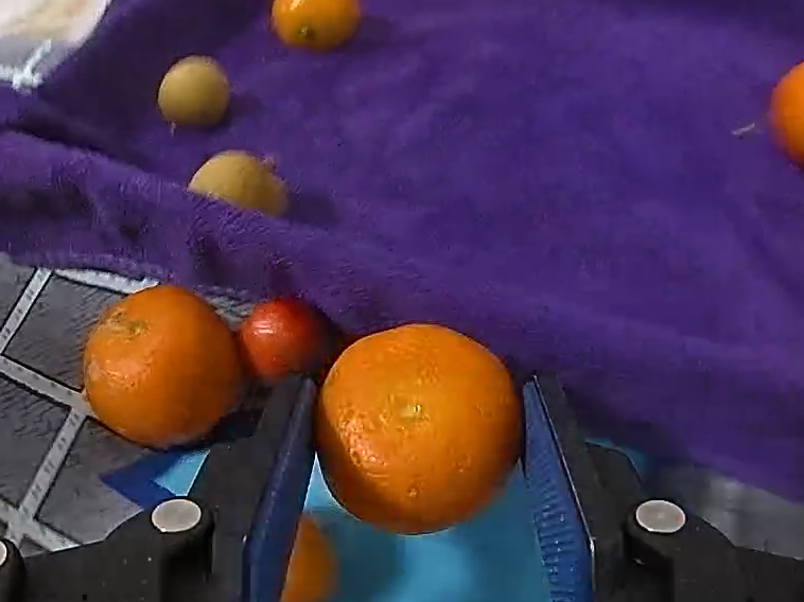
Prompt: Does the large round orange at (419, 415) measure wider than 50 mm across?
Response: No.

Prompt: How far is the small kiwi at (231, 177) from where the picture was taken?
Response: Around 171 mm.

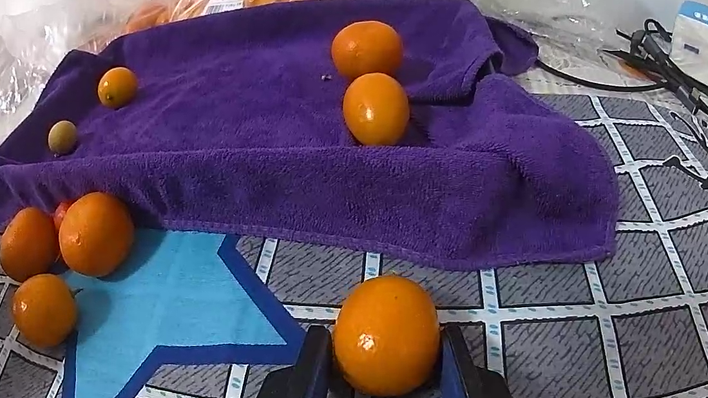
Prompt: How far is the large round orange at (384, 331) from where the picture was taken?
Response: Around 103 mm.

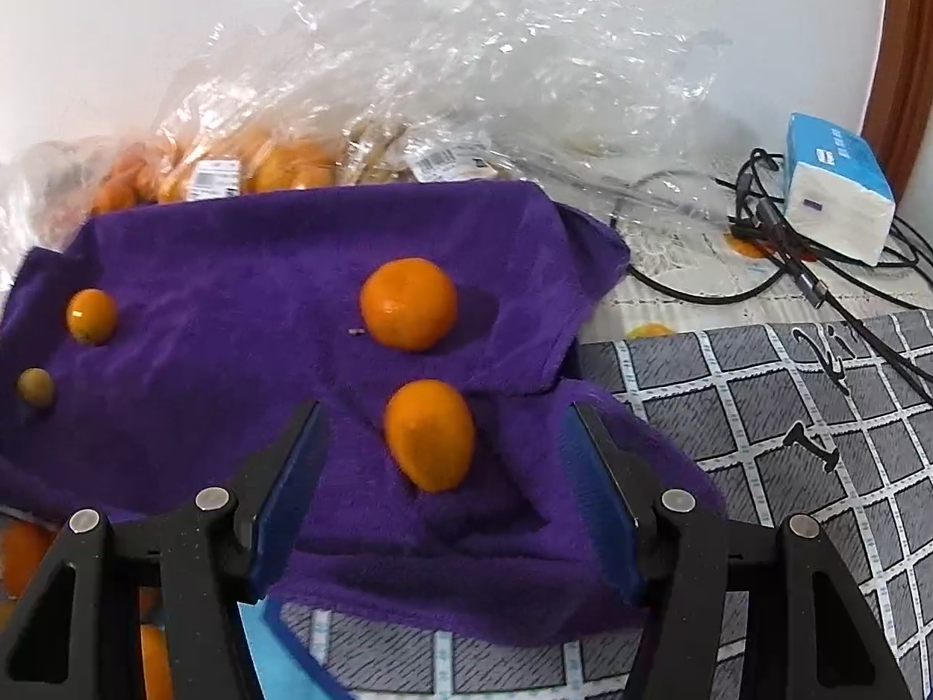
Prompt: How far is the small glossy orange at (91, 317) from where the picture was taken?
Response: Around 209 mm.

